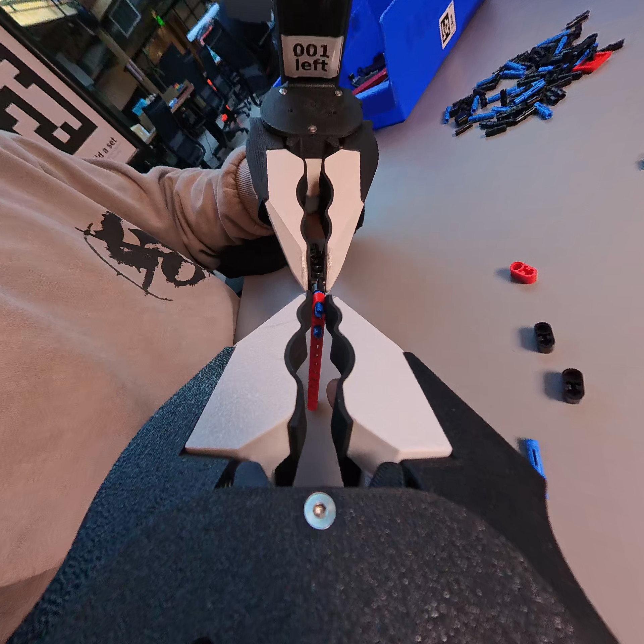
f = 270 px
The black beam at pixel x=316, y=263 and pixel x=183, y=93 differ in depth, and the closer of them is the black beam at pixel x=316, y=263.
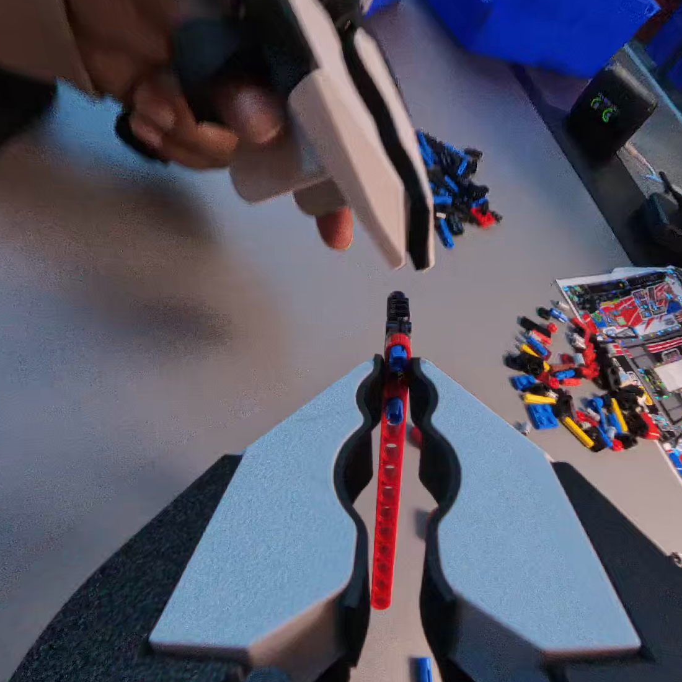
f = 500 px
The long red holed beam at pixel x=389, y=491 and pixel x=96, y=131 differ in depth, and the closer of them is the long red holed beam at pixel x=389, y=491.
